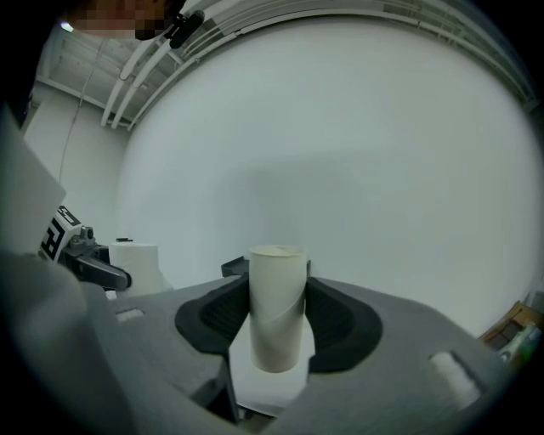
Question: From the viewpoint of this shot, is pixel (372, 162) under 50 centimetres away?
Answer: yes

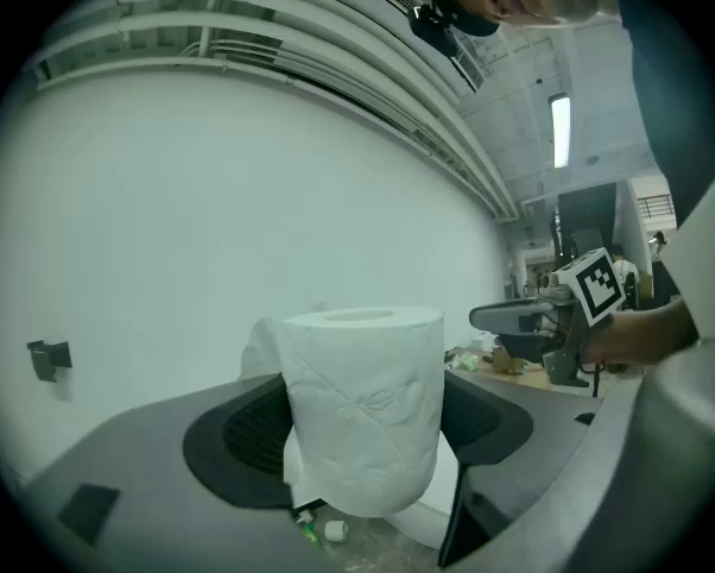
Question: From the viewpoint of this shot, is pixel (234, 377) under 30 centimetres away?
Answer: no

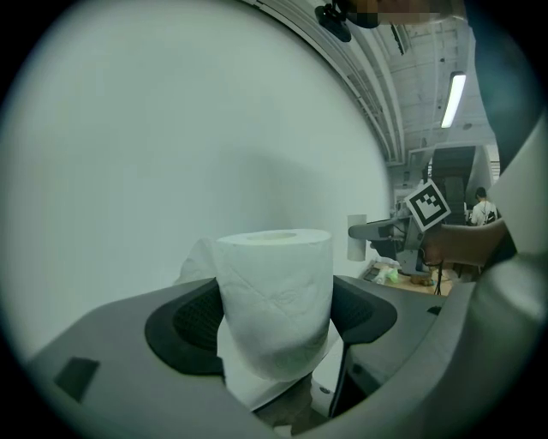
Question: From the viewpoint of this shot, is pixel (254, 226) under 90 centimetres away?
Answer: yes

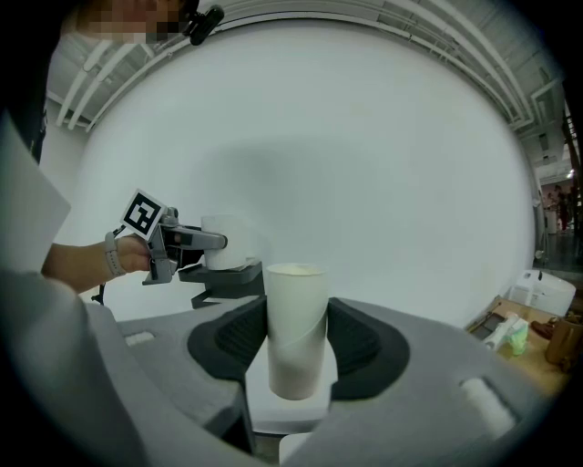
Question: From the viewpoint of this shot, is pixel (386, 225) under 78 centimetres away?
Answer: yes

